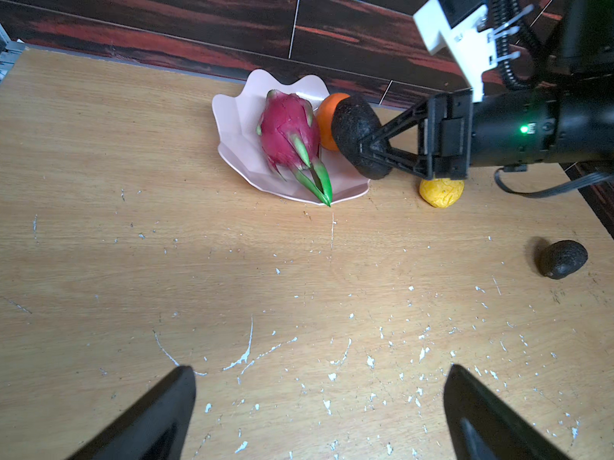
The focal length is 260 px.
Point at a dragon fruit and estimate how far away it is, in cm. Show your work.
Location: (288, 131)
Edge pixels: (267, 158), (319, 141)
Size in pixels = √((319 − 267)² + (158 − 141)²) = 55 px
Physical size ≈ 7.2 cm
Distance from the camera = focal length × physical size ÷ size in pixels = 260 × 7.2 ÷ 55 = 34.0 cm
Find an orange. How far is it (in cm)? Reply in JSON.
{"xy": [324, 114], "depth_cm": 35.8}
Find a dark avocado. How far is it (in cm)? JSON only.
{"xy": [564, 256], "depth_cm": 42.1}
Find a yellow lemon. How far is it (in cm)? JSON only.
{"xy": [441, 192], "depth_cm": 42.0}
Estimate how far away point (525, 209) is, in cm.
53.0
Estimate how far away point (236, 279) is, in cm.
30.7
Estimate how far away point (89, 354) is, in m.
0.240
